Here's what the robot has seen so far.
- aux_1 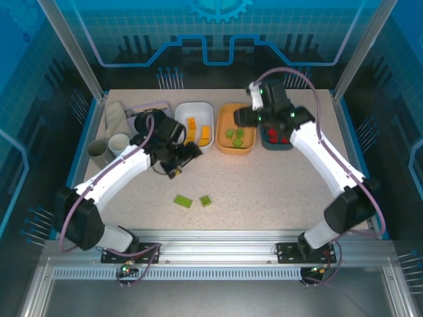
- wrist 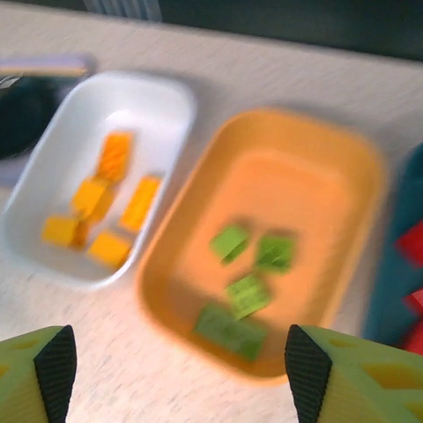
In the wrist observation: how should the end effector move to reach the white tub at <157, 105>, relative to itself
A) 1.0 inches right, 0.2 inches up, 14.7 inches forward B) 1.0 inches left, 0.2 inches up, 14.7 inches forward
B)
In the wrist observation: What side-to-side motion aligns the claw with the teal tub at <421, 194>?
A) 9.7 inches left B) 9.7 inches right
B)
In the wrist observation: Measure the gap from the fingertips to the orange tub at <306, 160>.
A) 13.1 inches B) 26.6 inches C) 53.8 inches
A)
